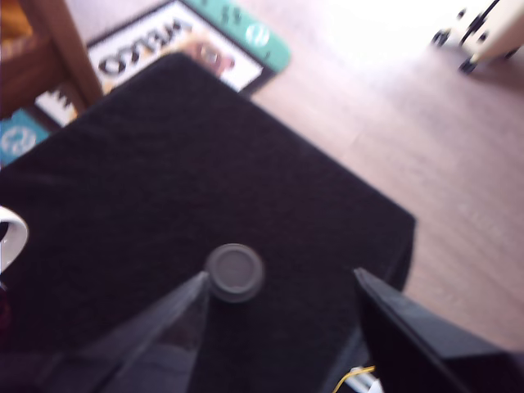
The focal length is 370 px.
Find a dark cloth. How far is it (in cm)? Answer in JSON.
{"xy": [173, 169], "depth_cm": 29.6}
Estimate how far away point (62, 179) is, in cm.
27.2
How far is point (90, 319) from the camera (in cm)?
23.5
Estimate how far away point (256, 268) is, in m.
0.234
